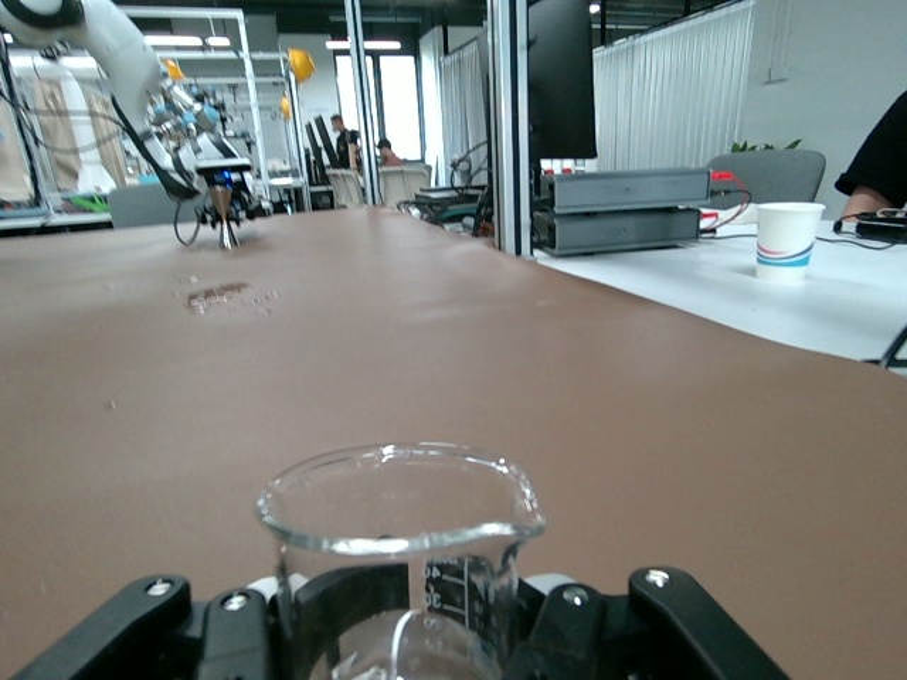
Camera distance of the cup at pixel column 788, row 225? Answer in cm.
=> 61.1 cm
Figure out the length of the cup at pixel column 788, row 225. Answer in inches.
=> 3.5 in
